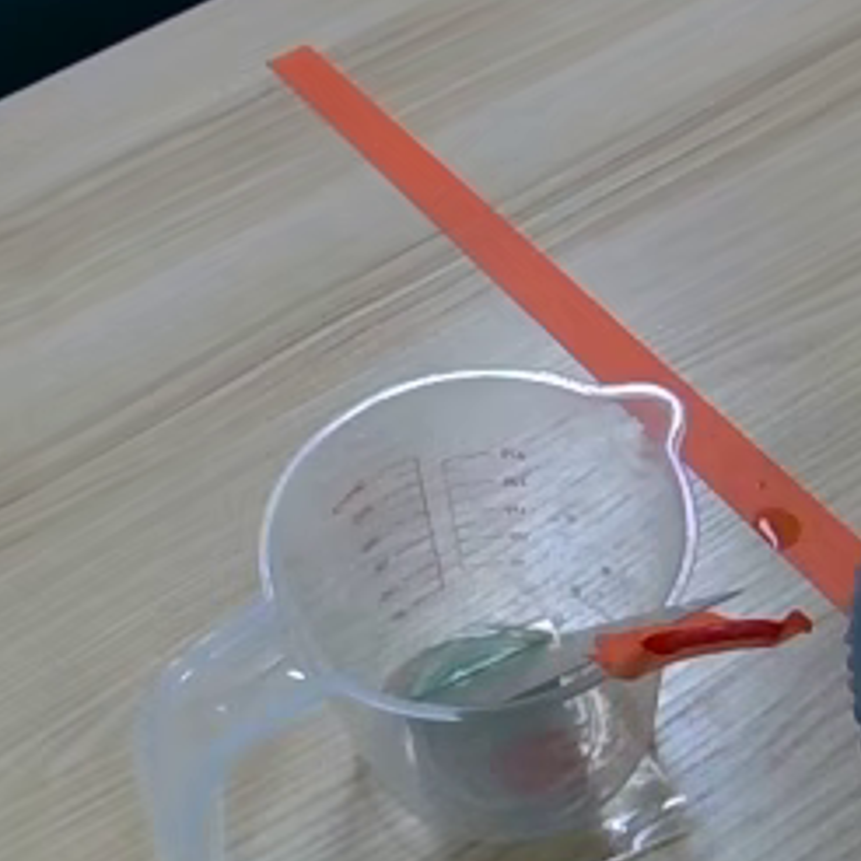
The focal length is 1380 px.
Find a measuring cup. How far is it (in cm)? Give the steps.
Pixel: (481, 502)
Edge pixels: (361, 405), (472, 839)
Apparent span = sqrt((472 - 361)**2 + (839 - 405)**2) = 448 px
True span ~ 11.0 cm
Depth = focal length * true span / apparent span = 1380 * 11.0 / 448 = 33.9 cm
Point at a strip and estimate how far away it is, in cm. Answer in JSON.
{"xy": [729, 460], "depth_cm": 39.8}
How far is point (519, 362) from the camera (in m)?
0.44
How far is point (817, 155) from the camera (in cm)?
47.2
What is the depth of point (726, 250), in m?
0.45
